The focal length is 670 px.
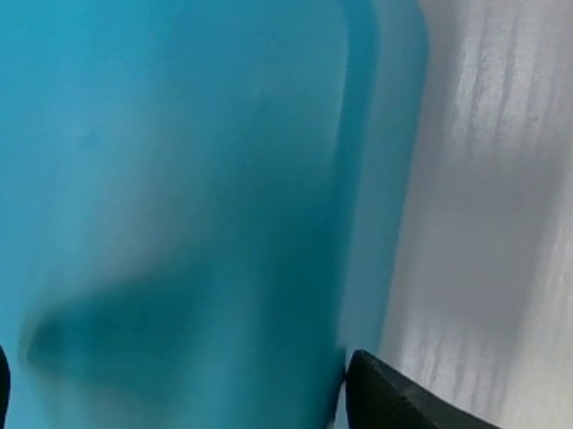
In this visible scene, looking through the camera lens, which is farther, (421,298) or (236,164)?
(421,298)

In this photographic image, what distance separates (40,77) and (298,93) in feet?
0.169

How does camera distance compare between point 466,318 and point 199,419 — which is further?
point 466,318

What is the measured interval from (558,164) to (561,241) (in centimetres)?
1.8

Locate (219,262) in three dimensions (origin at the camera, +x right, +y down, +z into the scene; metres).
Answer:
(-0.012, 0.009, 0.124)

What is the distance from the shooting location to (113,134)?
0.126m

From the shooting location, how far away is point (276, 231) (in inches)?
4.79

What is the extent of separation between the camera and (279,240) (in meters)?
0.122

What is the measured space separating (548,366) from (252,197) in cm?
9.5

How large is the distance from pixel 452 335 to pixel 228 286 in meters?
0.078

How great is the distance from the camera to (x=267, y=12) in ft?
0.380

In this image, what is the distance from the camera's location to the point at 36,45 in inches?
5.03

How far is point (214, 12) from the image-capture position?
11.7 centimetres

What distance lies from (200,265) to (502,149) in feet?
0.267

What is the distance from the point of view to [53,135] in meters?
0.130

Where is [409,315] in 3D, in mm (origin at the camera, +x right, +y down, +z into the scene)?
(32, 27, 181)

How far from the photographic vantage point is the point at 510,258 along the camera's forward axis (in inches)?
6.70

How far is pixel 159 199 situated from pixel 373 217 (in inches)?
1.76

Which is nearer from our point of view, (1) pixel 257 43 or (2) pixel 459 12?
(1) pixel 257 43

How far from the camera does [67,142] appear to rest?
0.129 metres

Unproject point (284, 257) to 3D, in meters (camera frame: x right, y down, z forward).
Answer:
(-0.001, 0.008, 0.122)
